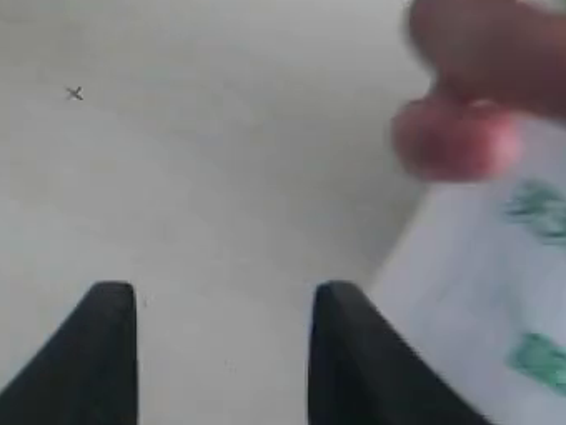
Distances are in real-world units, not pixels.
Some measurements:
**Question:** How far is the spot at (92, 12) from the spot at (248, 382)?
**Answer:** About 0.19 m, straight-line.

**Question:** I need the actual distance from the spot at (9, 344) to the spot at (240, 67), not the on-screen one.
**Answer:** 0.17 m or so.

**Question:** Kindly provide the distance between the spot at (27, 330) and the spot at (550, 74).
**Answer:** About 0.32 m, straight-line.

